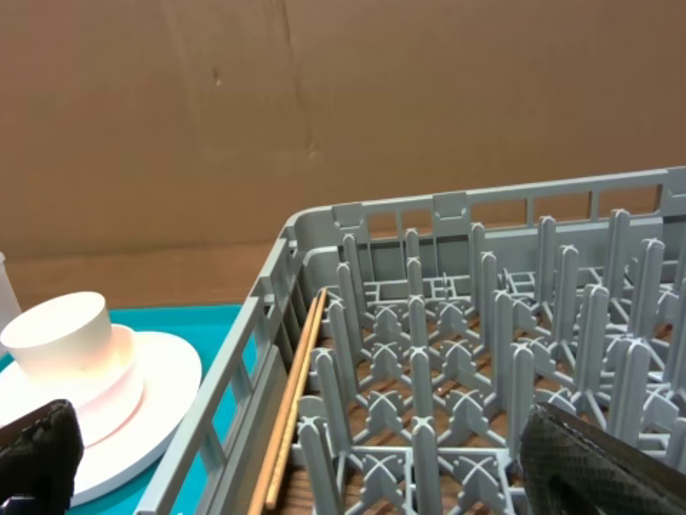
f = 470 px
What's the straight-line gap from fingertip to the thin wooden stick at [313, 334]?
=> 303 mm
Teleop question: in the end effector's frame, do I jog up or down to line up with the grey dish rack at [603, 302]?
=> down
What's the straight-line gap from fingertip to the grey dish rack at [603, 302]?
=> 254 mm
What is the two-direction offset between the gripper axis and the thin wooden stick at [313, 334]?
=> right: 11 mm, then down: 154 mm
